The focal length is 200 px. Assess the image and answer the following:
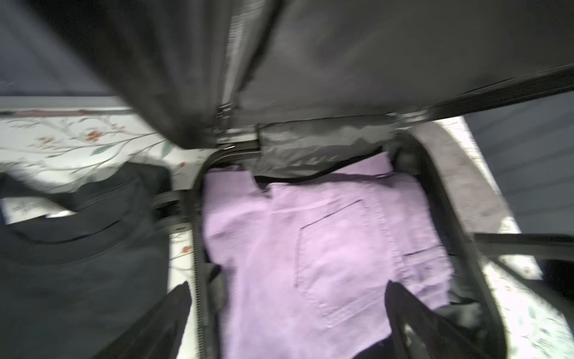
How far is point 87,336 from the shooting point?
0.685ft

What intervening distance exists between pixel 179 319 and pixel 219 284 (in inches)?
3.73

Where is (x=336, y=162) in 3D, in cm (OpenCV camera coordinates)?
(7.8, -2.5, 31.9)

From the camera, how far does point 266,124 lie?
21.5 cm

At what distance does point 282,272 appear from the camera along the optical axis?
0.823 ft

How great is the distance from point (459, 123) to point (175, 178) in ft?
2.40

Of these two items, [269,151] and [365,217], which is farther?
[365,217]

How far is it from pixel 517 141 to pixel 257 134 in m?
0.72

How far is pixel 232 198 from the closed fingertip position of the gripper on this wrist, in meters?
0.12

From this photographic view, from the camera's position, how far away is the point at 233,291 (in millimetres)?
183

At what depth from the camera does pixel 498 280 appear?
0.43 m

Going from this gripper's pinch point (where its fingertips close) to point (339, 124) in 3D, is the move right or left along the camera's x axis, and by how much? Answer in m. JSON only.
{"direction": "right", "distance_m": 0.066}

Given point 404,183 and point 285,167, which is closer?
point 285,167

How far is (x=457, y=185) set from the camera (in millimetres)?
430

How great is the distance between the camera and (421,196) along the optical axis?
318 mm

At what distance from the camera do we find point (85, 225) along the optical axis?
22.9 centimetres

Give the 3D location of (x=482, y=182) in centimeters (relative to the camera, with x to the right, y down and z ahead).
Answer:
(43.4, 0.4, 44.5)

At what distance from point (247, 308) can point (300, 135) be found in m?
0.19

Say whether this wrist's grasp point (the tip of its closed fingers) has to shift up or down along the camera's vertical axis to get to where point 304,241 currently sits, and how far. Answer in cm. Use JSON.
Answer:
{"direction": "down", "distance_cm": 2.8}

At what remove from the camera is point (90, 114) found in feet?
0.97

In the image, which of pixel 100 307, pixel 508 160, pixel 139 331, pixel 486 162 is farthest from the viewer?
pixel 486 162

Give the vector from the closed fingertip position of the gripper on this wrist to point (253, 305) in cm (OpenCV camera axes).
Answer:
(-3.6, 7.7, 12.6)

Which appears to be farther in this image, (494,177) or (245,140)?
(494,177)

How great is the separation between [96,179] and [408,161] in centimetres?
47.2

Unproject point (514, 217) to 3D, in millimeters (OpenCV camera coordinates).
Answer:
(631, 97, 556)

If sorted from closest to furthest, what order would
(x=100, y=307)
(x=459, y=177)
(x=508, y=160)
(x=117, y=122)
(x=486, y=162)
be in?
1. (x=100, y=307)
2. (x=117, y=122)
3. (x=459, y=177)
4. (x=508, y=160)
5. (x=486, y=162)

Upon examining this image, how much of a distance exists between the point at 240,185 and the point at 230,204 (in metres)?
0.02
